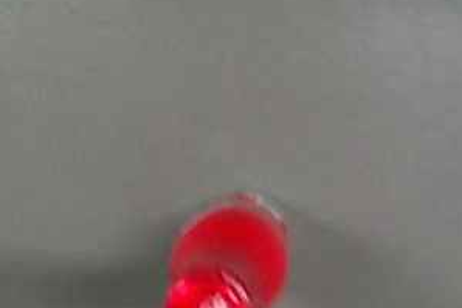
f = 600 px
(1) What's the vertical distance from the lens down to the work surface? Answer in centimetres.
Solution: The camera is at 34.8 cm.
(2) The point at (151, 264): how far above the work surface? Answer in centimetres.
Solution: It's 0.0 cm up.
